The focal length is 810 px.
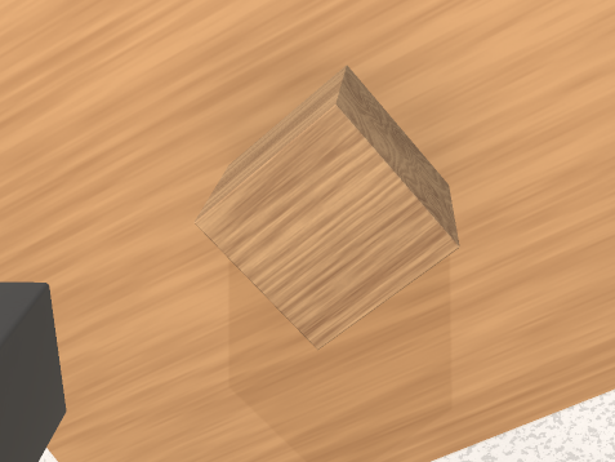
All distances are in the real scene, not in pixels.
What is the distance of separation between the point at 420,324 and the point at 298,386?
4.8 centimetres

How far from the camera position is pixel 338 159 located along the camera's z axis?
0.646 feet

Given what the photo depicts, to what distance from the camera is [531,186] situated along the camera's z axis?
9.60 inches

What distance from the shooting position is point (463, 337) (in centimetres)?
26.6

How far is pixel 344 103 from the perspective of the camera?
7.88 inches

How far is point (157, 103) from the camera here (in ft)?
0.807

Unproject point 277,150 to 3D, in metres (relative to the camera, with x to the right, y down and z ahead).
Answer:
(-0.007, -0.020, 0.201)

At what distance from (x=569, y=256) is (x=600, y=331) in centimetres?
2.9

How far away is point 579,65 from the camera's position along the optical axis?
0.750 feet

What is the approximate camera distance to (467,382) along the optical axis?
0.894 feet

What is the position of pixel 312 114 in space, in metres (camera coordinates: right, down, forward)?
(0.001, -0.030, 0.206)

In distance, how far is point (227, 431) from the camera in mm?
290
